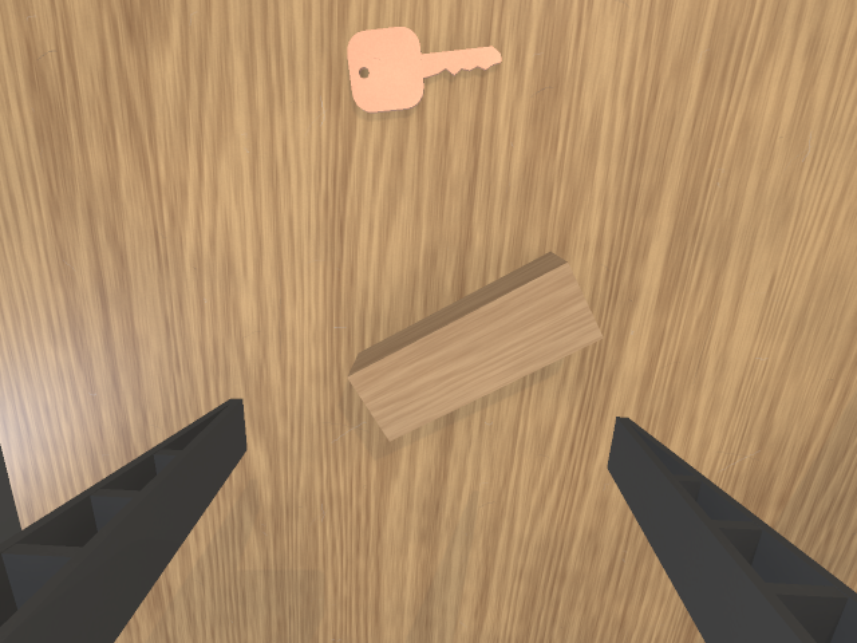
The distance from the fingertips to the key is 13.7 centimetres.
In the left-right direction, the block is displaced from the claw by 1.7 centimetres to the right.
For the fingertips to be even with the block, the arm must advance 5.8 centimetres.
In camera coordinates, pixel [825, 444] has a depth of 21.8 centimetres.
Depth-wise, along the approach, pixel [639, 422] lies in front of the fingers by 8.6 centimetres.
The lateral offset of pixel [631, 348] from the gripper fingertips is 9.2 centimetres to the right.
